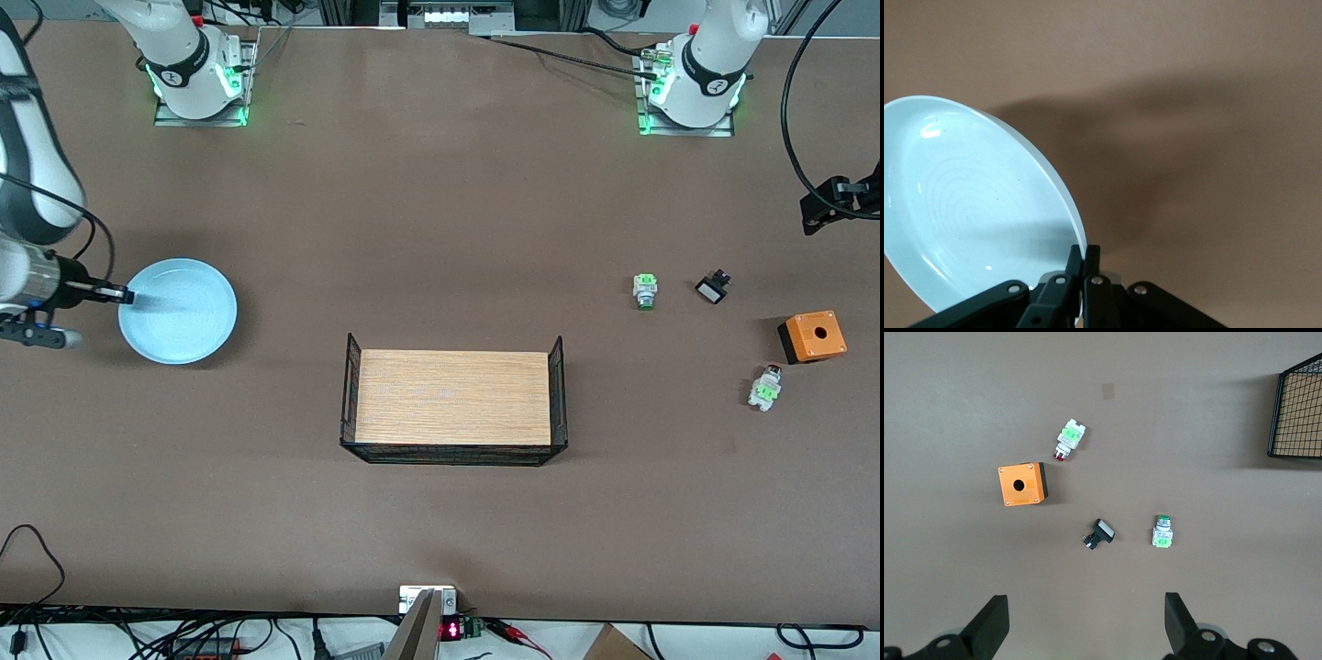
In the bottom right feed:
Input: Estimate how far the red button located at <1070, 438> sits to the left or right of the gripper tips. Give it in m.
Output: 0.058 metres left
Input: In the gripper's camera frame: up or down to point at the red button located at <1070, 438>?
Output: up
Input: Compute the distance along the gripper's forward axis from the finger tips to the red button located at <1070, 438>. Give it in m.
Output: 0.370 metres
